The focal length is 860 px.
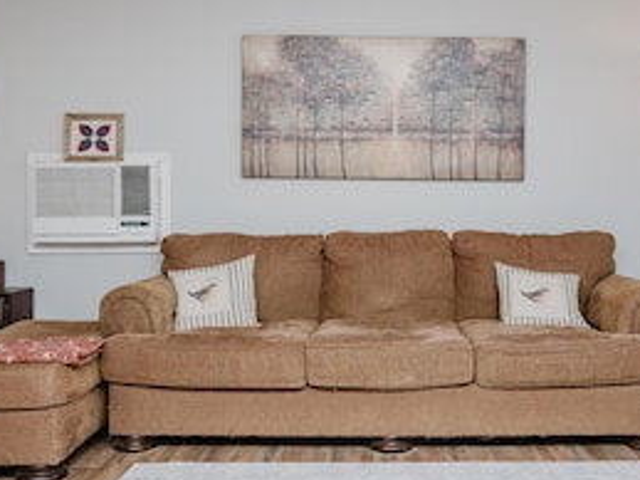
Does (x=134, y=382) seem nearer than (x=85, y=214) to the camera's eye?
Yes

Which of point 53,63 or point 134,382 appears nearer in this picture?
point 134,382

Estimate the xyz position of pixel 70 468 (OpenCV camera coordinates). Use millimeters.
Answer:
(-941, 873, 3367)

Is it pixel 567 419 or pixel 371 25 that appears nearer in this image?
pixel 567 419

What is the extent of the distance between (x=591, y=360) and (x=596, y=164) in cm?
156

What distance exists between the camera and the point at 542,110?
461 centimetres

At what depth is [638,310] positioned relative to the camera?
354 centimetres

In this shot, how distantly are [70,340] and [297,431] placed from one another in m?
0.97

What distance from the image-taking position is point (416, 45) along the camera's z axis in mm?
4640

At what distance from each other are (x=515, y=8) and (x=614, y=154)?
97 centimetres

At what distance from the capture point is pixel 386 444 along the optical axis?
3.50 meters

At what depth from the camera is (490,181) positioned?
463 centimetres

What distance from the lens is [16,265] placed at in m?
4.87

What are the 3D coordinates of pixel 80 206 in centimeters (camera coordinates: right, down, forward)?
(-129, -18, 482)

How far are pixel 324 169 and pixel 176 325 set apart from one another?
1213mm

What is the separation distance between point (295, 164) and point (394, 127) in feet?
1.88

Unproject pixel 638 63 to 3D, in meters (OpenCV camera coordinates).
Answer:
(1.76, -0.97, 4.59)

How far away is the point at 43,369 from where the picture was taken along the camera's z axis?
3235 mm

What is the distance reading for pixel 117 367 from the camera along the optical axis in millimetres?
3606

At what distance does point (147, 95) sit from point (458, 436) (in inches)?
101

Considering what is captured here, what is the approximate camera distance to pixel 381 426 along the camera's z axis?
353 cm
